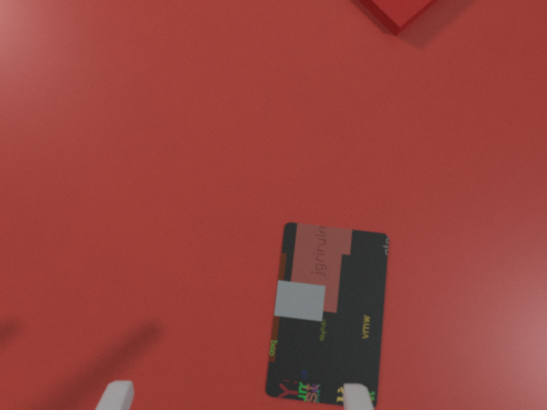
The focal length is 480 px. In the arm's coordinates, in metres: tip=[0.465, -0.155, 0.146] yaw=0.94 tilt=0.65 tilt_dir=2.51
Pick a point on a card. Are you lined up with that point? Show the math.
Card: pixel (327, 313)
Spot straight below the gripper: (253, 352)
Gap right in the picture ~ 0.037 m
Gap up in the picture ~ 0.019 m
Picture right, in the arm's axes = (cos(yaw), sin(yaw)) = (cos(0.94), sin(0.94)) = (0.590, 0.808)
Picture up, in the arm's axes = (-sin(yaw), cos(yaw)) = (-0.808, 0.590)
Move = gap right * picture right + gap up * picture up = 0.037 * (0.590, 0.808) + 0.019 * (-0.808, 0.590) = (0.006, 0.041) m
New position = tip + move = (0.465, -0.155) + (0.006, 0.041) = (0.471, -0.114) m
Distance to move = sqrt(0.006**2 + 0.041**2) = 0.041 m
Lined up (within 0.02 m)? 0.041 >= 0.02, so no
